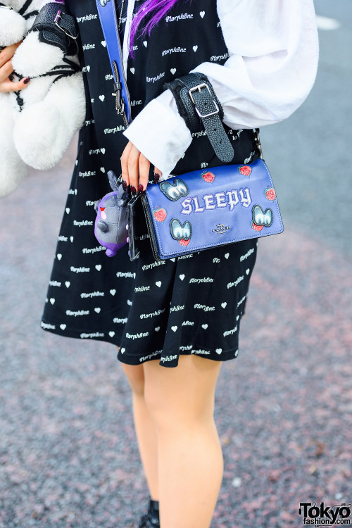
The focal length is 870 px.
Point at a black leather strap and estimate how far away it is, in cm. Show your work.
Pixel: (202, 111)
Opposite edges: (182, 77), (231, 160)
Span in pixels = sqrt((231 - 182)^2 + (160 - 77)^2) = 96 px
Physical span ≈ 13.7 cm
Distance from the camera = focal length * physical span / span in pixels = 870 * 13.7 / 96 = 124.2 cm
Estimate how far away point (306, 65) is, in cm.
126.2
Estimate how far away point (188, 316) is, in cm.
137.7
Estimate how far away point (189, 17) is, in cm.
125.5
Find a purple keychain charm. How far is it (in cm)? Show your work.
Pixel: (112, 218)
Opposite edges: (110, 256), (113, 172)
Span in pixels = sqrt((113 - 110)^2 + (256 - 172)^2) = 84 px
Physical span ≈ 12.7 cm
Distance from the camera = focal length * physical span / span in pixels = 870 * 12.7 / 84 = 131.5 cm
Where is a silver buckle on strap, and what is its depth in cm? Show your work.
Pixel: (194, 103)
Opposite edges: (195, 86), (210, 116)
Span in pixels = sqrt((210 - 195)^2 + (116 - 86)^2) = 34 px
Physical span ≈ 4.7 cm
Distance from the camera = focal length * physical span / span in pixels = 870 * 4.7 / 34 = 120.3 cm
